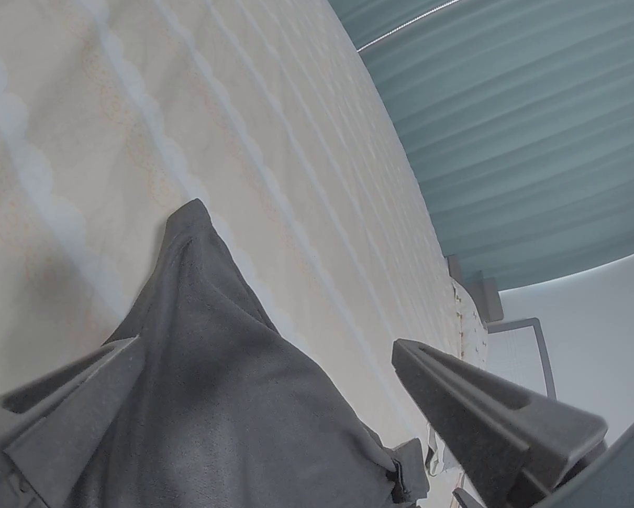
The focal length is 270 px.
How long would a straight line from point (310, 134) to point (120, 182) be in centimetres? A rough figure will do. approx 25 cm
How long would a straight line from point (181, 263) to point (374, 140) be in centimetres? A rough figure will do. approx 59 cm
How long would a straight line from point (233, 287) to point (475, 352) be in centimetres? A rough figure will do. approx 129 cm
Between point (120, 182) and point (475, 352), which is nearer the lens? The closer one is point (120, 182).
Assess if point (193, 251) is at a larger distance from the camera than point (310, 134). no
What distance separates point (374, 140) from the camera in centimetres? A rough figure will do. Its depth is about 61 cm.
